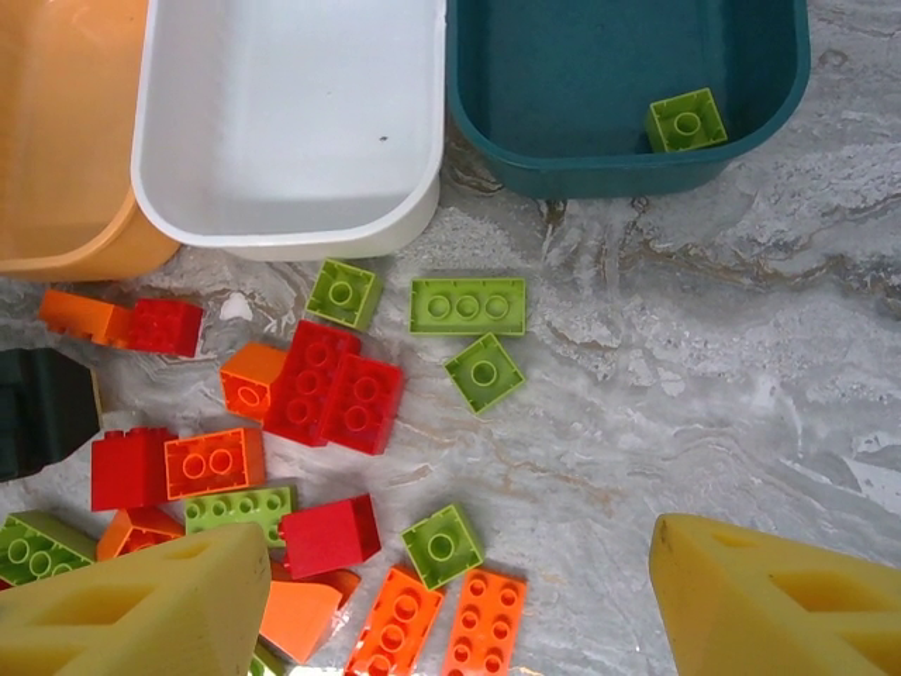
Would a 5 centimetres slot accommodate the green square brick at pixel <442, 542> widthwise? Yes
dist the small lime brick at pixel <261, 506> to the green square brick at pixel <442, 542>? Approximately 10.3 centimetres
